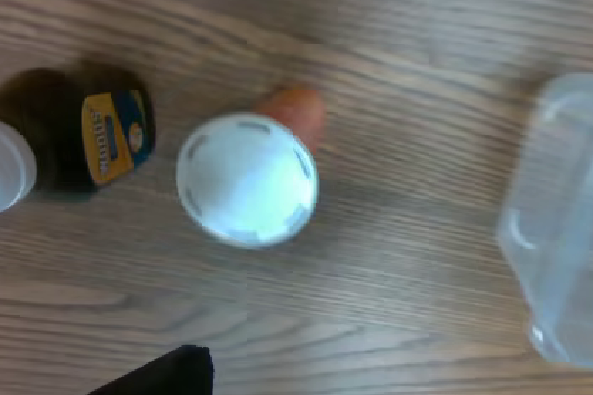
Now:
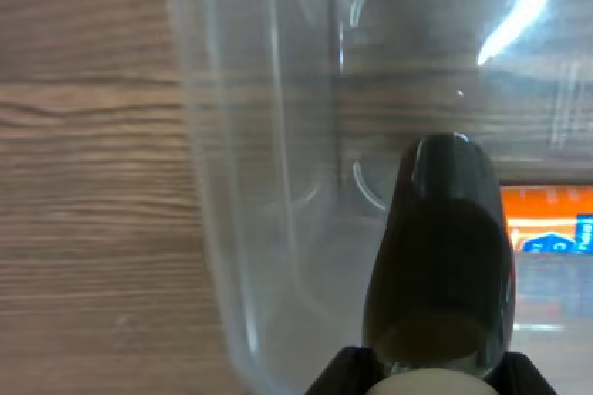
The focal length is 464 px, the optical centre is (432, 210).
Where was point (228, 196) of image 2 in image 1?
[369, 151]
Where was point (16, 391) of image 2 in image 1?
[92, 278]
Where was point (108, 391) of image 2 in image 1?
[182, 295]
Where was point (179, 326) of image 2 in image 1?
[278, 248]
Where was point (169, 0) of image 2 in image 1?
out of view
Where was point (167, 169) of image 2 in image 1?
[330, 117]
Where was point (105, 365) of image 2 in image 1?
[192, 271]
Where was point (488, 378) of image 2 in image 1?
on the gripper
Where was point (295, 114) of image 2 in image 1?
[445, 105]
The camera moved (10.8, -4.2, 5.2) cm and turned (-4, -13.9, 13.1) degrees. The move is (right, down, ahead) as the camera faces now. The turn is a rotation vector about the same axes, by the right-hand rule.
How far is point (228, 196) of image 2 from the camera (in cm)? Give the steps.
Same point in image 1: (369, 151)
Lens distortion: small
Corrected for the turn = (369, 151) rotated by (4, 13.9, -13.1) degrees = (466, 121)
Parallax in x = 466 − 228 = 238 px
Pixels from centre = 466 − 432 = 34 px
Depth = (focal length × move right − pixels from centre × move ahead) ÷ parallax = (464 × 10.8 − 34 × 5.2) ÷ 238 = (5011.2 − 176.8) ÷ 238 = 4834.4 ÷ 238 = 20.3 cm
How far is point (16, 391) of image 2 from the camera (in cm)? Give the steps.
Same point in image 1: (92, 278)
Lens distortion: small
Corrected for the turn = (92, 278) rotated by (4, 13.9, -13.1) degrees = (260, 292)
Parallax in x = 260 − 16 = 244 px
Pixels from centre = 260 − 432 = -172 px
Depth = (focal length × move right − pixels from centre × move ahead) ÷ parallax = (464 × 10.8 − (-172) × 5.2) ÷ 244 = (5011.2 − (-894.4)) ÷ 244 = 5905.6 ÷ 244 = 24.2 cm
